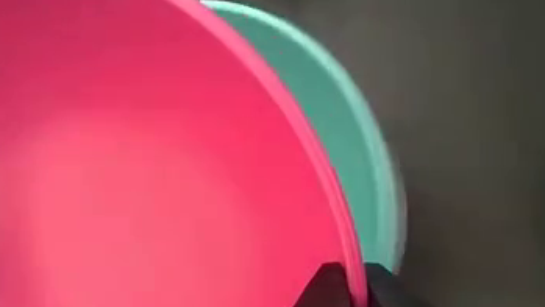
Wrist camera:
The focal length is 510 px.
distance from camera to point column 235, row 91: 11.9 cm.
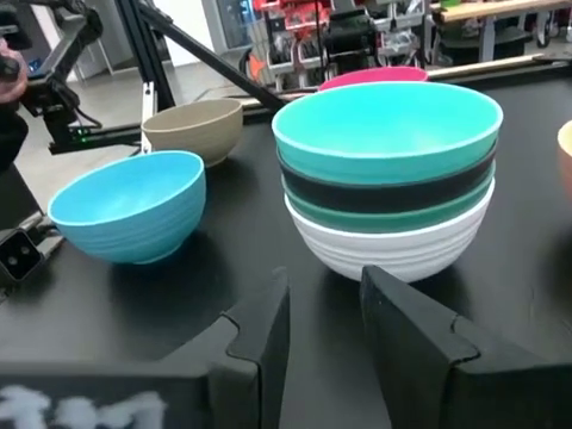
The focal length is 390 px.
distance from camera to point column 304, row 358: 23.2 cm.
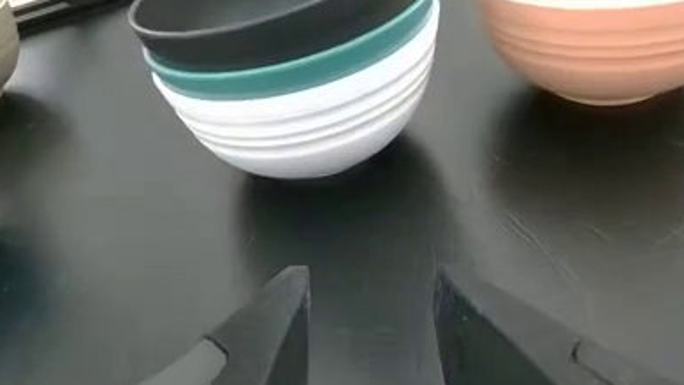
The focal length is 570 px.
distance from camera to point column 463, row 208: 27.8 cm.
